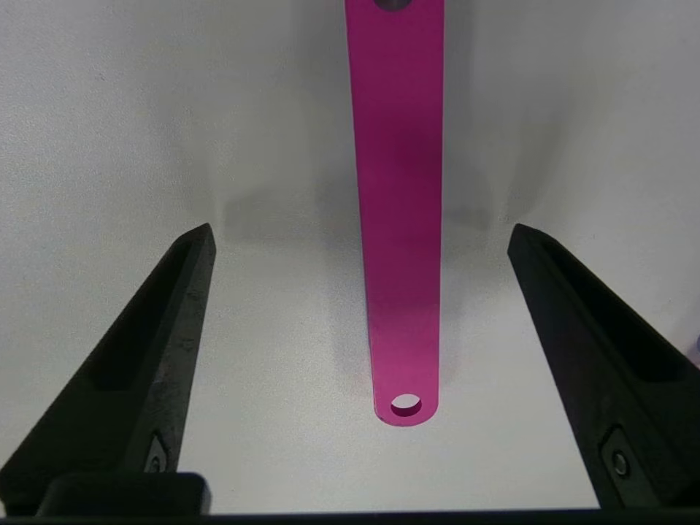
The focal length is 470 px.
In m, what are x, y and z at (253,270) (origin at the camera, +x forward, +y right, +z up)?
(0.134, -0.028, -0.002)

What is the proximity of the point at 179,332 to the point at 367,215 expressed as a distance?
5.3 cm

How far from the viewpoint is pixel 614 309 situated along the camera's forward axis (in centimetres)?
9.1

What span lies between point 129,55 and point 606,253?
13.6cm

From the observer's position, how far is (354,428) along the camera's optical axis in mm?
166

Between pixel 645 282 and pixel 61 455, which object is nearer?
pixel 61 455

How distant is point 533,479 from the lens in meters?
0.182

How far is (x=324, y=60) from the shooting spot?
0.358 feet

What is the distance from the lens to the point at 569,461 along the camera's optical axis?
0.178 meters

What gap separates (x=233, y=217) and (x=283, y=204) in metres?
0.014

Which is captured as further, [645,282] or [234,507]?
[234,507]

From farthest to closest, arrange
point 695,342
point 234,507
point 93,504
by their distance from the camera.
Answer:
point 234,507, point 695,342, point 93,504

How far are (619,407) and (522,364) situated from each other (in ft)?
0.252

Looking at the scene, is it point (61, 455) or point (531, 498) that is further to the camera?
point (531, 498)

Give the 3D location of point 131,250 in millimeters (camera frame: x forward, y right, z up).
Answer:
(129, -62, 3)

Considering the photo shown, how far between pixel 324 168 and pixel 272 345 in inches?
2.33

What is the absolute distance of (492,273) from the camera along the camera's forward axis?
13.8 centimetres

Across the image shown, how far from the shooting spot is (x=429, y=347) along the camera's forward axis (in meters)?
0.138

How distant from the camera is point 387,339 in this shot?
13.6cm

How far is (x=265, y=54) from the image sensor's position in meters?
0.108

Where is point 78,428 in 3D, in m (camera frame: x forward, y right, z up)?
(0.066, -0.039, -0.024)

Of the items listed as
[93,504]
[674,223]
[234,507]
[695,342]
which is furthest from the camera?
[234,507]
